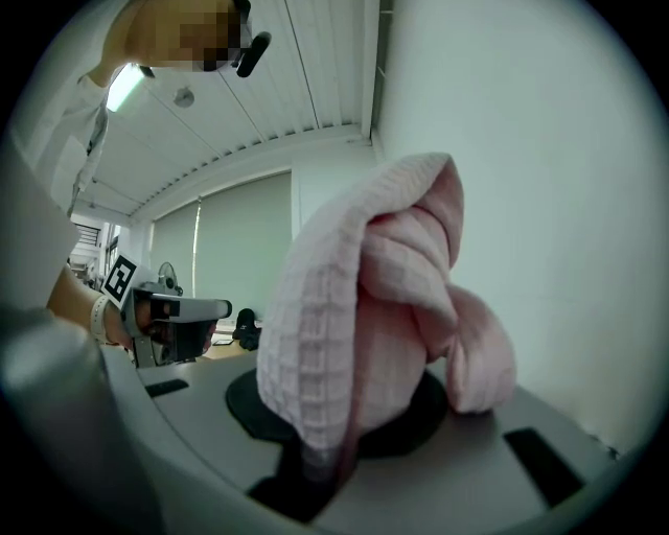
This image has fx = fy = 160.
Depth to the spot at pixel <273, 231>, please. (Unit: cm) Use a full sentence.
From the lens, the spot at pixel <273, 231> is about 175.2 centimetres away.
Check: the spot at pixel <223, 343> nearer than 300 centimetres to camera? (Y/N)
Y.
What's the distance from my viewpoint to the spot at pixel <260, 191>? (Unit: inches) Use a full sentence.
The distance from the camera to the spot at pixel <260, 191> is 71.4 inches.
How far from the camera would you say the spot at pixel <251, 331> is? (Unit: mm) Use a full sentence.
Looking through the camera, the spot at pixel <251, 331> is about 1450 millimetres away.
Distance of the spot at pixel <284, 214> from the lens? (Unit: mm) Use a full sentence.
The estimated depth of the spot at pixel <284, 214> from the camera is 1753 millimetres.
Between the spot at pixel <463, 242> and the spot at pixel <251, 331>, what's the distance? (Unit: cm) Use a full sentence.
The vector from the spot at pixel <463, 242> to the spot at pixel <251, 331> has a length of 185.4 centimetres.
